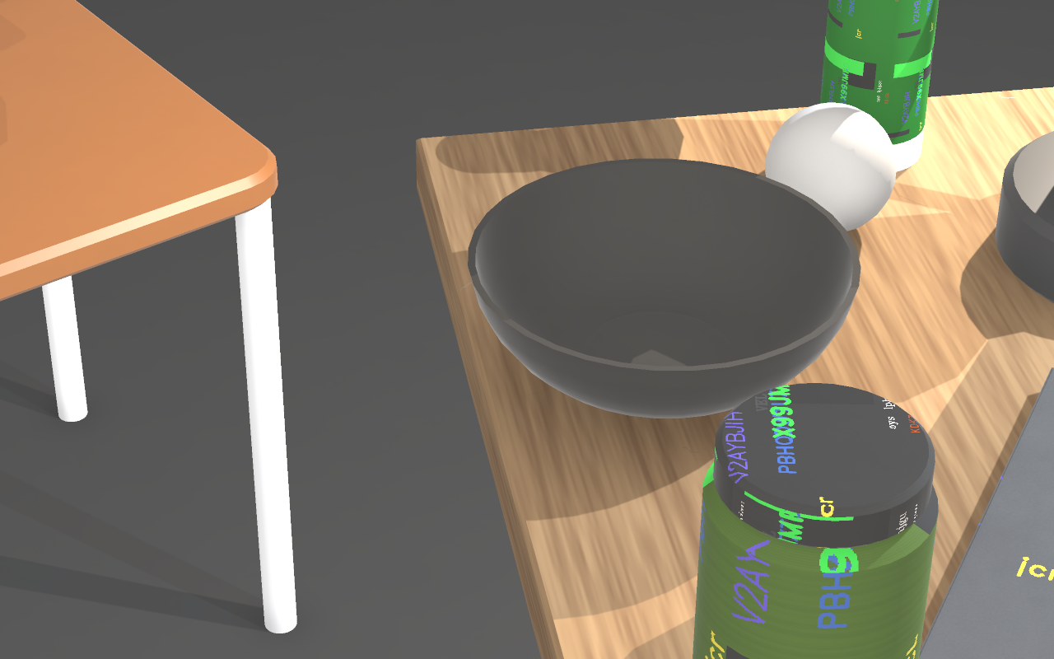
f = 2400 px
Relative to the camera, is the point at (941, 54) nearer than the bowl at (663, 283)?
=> No.
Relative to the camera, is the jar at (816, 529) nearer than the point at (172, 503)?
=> Yes.
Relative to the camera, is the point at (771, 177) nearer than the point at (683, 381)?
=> No.
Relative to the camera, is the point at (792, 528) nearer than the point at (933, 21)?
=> Yes.
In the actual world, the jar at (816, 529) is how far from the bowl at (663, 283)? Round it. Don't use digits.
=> Thirty-four centimetres.
